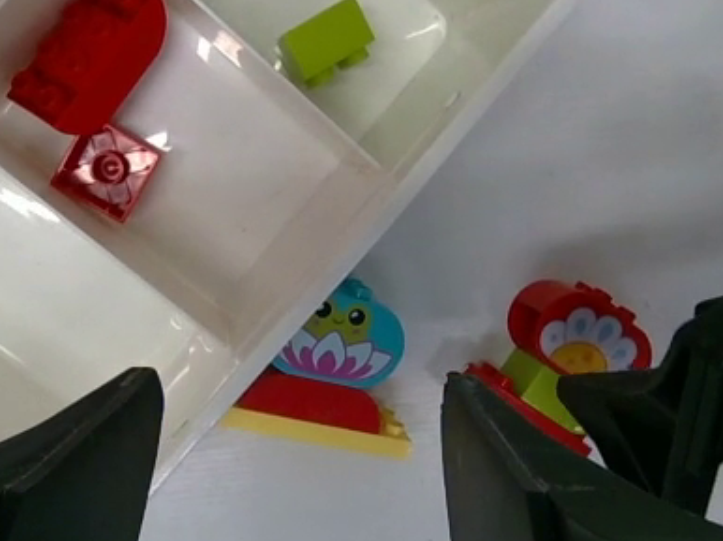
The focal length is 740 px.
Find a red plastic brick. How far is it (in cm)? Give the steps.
Location: (90, 60)
Endpoints: (57, 26), (136, 83)
Apparent span = sqrt((136 - 57)^2 + (83 - 26)^2) = 97 px
Actual span: about 3.5 cm
Distance from the camera = focal length * actual span / apparent span = 740 * 3.5 / 97 = 26.7 cm
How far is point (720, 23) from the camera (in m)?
0.343
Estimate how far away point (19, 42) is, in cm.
26.0
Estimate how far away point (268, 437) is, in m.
0.351
